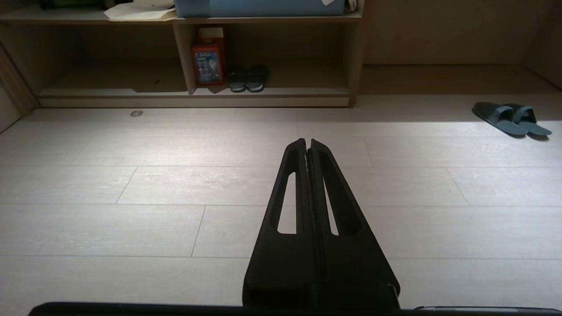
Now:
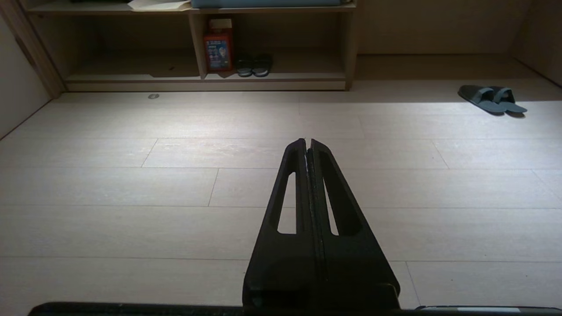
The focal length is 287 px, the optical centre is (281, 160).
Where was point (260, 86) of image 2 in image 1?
[254, 102]
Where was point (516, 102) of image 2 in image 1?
[538, 123]
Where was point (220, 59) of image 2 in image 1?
[210, 72]
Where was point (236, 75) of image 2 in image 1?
[228, 90]
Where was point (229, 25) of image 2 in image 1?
[220, 35]
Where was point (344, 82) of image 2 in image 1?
[347, 98]
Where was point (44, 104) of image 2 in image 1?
[12, 123]
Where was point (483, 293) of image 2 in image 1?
out of view
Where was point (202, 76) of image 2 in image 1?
[190, 91]
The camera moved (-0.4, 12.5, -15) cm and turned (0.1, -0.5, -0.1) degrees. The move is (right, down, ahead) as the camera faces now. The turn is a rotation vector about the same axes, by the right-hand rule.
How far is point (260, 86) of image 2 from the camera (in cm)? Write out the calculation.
In image 1: (254, 102)
Lens distortion: small
Corrected for the turn = (254, 102) rotated by (-0.1, 0.5, 0.1) degrees = (257, 103)
Shift in y = 103 − 86 = 17 px
Pixels from centre = 103 − 160 = -57 px
Depth = (focal length × move down − pixels from centre × move ahead) ÷ shift = (287 × 12.5 − (-57) × (-15)) ÷ 17 = (3587.5 − 855) ÷ 17 = 2732.5 ÷ 17 = 160.7 cm
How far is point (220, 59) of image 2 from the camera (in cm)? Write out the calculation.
In image 1: (210, 72)
Lens distortion: small
Corrected for the turn = (210, 72) rotated by (-0.1, 0.5, 0.1) degrees = (213, 73)
Shift in y = 73 − 59 = 14 px
Pixels from centre = 73 − 160 = -87 px
Depth = (focal length × move down − pixels from centre × move ahead) ÷ shift = (287 × 12.5 − (-87) × (-15)) ÷ 14 = (3587.5 − 1305) ÷ 14 = 2282.5 ÷ 14 = 163.0 cm
